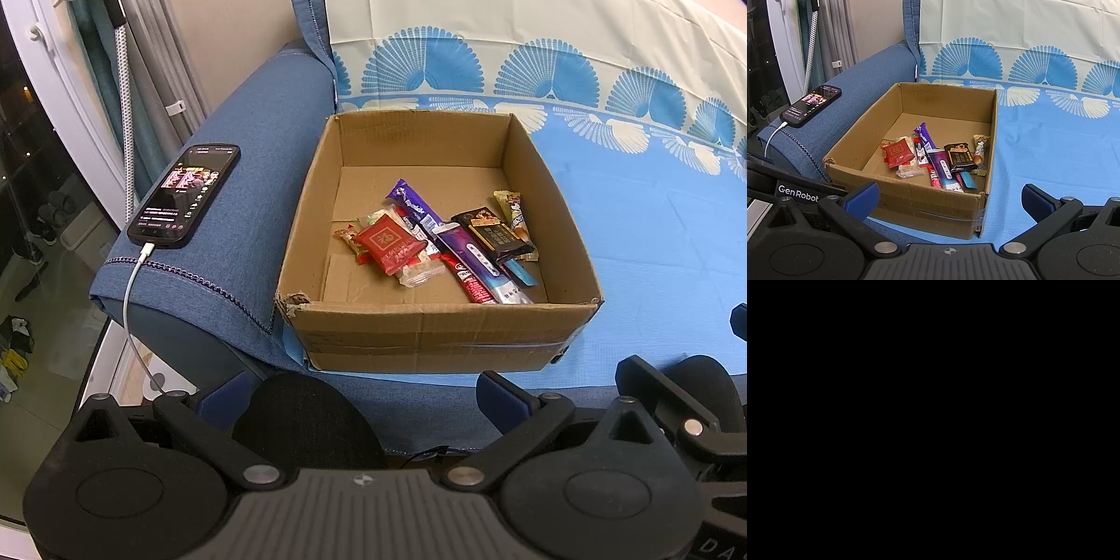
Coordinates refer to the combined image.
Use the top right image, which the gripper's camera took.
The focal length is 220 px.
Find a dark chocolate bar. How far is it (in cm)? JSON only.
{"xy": [960, 159], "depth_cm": 43.5}
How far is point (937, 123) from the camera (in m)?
0.599
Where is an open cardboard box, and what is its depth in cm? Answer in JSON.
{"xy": [923, 209], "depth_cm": 32.2}
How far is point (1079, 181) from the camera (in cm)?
43.6
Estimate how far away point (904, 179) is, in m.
0.432
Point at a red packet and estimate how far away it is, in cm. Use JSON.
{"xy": [898, 154], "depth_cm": 43.6}
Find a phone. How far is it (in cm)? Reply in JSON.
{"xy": [811, 104], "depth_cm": 41.7}
